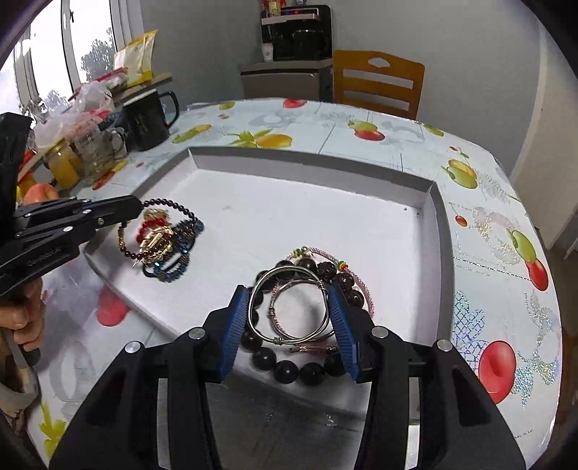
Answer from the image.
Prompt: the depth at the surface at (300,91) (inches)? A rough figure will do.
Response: About 33 inches.

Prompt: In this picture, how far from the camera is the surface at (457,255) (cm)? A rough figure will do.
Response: That's 16 centimetres.

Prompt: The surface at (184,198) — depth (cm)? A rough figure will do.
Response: The camera is 24 centimetres from the surface at (184,198).

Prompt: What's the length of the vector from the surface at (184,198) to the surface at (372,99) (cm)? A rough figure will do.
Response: I get 98 centimetres.

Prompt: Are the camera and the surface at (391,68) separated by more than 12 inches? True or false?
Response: True

